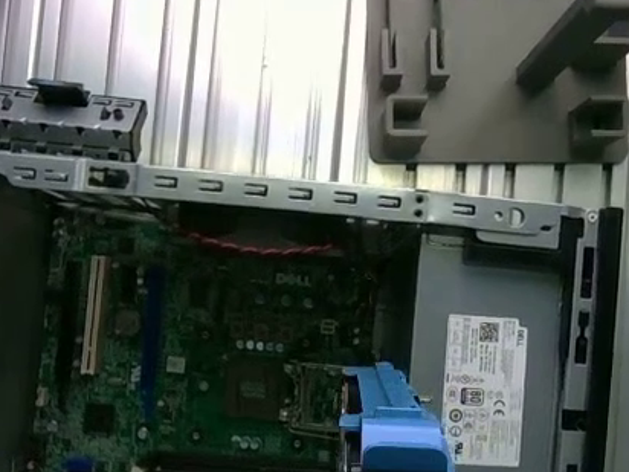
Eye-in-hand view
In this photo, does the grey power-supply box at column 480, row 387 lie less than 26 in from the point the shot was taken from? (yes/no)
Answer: Yes.
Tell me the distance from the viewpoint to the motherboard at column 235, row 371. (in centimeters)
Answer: It's 44.8 cm away.
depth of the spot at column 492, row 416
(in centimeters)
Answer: 30.3 cm, roughly.
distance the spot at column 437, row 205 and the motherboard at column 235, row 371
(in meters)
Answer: Best guess: 0.222 m.
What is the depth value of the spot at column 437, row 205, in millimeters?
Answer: 301 mm from the camera.
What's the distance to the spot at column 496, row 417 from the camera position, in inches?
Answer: I'd say 11.9 in.
